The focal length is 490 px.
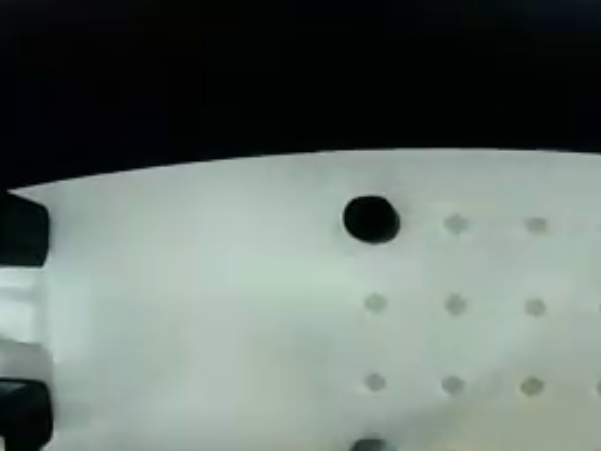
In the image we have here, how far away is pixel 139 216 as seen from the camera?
0.146 metres

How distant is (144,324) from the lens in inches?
5.56

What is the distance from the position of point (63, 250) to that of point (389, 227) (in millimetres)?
111

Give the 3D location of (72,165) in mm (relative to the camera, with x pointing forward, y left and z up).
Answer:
(169, 85, 25)

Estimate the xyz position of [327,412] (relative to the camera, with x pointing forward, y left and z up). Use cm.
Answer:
(12.0, -0.6, -4.8)

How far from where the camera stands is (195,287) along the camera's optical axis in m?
0.137

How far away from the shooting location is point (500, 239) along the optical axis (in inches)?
4.42

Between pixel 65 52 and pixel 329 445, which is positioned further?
pixel 65 52

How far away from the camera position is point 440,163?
0.120 metres

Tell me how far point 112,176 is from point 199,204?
0.037m

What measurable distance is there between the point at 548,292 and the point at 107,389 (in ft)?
0.439

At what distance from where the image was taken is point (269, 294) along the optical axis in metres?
0.129

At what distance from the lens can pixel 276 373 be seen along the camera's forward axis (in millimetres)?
126

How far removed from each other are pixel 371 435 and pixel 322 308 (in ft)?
0.115

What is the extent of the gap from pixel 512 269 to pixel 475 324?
0.054 feet

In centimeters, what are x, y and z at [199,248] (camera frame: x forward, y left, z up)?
(13.8, 2.9, -0.6)

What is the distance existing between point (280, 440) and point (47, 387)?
3.59 inches

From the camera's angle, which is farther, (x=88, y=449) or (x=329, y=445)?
(x=88, y=449)

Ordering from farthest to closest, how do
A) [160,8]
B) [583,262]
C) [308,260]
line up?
[160,8] → [308,260] → [583,262]

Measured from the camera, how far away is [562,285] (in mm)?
106

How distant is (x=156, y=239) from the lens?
143mm

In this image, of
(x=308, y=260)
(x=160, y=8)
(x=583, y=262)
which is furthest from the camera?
(x=160, y=8)

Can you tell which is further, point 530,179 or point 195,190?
point 195,190
